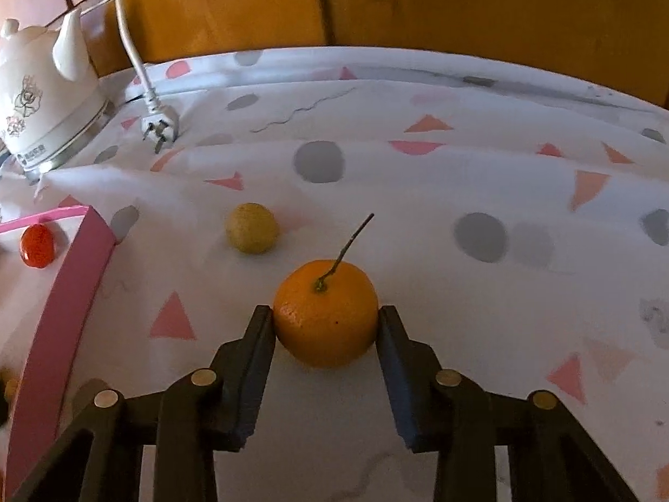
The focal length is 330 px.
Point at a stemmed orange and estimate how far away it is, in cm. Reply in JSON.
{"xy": [325, 312], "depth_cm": 10.2}
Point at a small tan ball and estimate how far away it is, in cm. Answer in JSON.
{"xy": [251, 227], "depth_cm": 15.8}
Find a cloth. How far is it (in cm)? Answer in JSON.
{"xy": [494, 183], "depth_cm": 16.5}
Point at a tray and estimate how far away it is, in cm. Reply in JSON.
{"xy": [56, 308], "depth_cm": 12.4}
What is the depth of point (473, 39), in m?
0.248
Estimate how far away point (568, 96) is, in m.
0.227
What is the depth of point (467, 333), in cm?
12.8
